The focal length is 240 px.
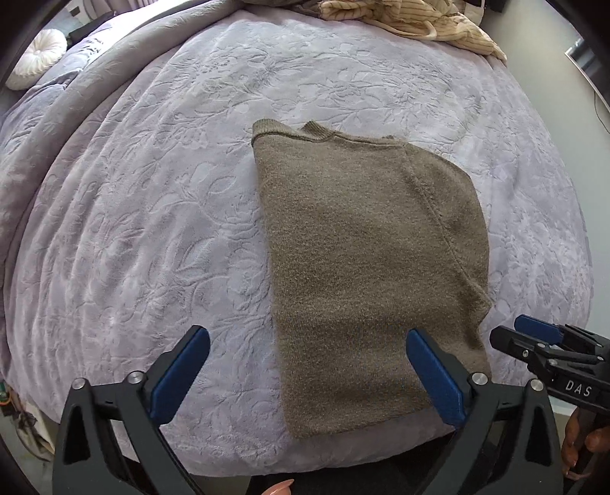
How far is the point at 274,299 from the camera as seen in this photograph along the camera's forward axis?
0.568 ft

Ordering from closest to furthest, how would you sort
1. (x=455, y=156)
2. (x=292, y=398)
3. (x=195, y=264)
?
(x=292, y=398) → (x=195, y=264) → (x=455, y=156)

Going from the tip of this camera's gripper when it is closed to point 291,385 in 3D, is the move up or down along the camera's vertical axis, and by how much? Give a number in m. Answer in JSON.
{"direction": "down", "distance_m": 0.060}

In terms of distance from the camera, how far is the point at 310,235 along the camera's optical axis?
17.8 centimetres

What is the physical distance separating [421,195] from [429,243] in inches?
1.83

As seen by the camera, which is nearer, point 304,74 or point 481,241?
point 481,241

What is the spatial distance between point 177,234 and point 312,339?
0.152 meters

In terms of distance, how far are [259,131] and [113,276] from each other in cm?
20.9

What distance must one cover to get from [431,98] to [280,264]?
1.087 ft

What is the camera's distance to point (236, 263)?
0.645ft

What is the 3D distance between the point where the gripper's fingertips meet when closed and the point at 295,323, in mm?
39

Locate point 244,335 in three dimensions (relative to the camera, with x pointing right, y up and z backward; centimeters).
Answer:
(-5.1, -6.3, -18.2)

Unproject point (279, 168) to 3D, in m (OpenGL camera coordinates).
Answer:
(-0.022, 0.075, -0.186)

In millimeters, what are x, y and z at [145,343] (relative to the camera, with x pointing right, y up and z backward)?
(-147, -78, -169)

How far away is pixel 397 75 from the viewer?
257mm

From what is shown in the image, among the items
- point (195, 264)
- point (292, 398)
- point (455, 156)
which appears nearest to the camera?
point (292, 398)

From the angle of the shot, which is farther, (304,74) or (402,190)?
(304,74)

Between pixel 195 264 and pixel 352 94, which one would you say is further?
pixel 352 94

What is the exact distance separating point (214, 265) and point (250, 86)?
23.1cm

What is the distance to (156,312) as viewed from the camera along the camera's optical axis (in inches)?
6.98

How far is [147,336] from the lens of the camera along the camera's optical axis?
0.561ft

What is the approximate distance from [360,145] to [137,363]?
30.3 centimetres

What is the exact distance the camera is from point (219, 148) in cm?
21.8

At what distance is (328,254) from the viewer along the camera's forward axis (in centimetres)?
17.9

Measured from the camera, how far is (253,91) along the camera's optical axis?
235 mm

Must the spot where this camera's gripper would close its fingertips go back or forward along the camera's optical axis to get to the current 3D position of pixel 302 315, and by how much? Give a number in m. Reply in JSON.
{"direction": "forward", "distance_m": 0.036}

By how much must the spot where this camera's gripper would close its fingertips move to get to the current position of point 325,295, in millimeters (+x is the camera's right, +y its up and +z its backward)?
(14, 7, -43)
